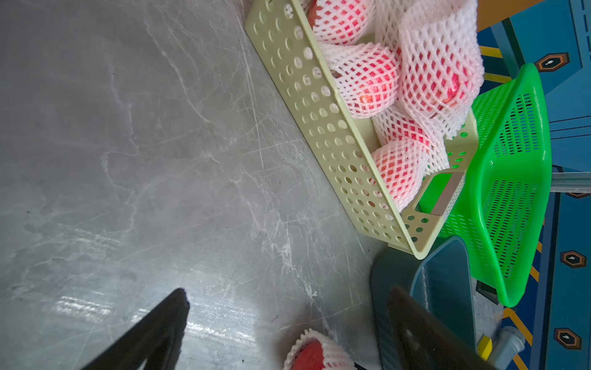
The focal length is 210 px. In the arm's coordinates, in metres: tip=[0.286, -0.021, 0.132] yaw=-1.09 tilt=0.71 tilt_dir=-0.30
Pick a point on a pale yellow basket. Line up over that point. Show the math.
Pale yellow basket: pixel (341, 139)
Where the gripper would land: (224, 241)
Offset right in the picture ≈ 0.090 m
Offset up in the picture ≈ 0.088 m
Picture right, in the arm's axes = (cos(yaw), sin(yaw)) = (cos(-1.09), sin(-1.09)) = (0.462, -0.887)
Picture up, in the arm's axes = (-sin(yaw), cos(yaw)) = (0.887, 0.462)
Move = offset right × picture right + offset up × picture up = 0.090 × (0.462, -0.887) + 0.088 × (0.887, 0.462) = (0.120, -0.039) m
Target = tip + move = (0.286, -0.021) + (0.120, -0.039) = (0.406, -0.060) m
Distance to move = √(0.120² + (-0.039)²) = 0.126 m
Lined up before the move (within 0.02 m)? 0.126 ≥ 0.02, so no
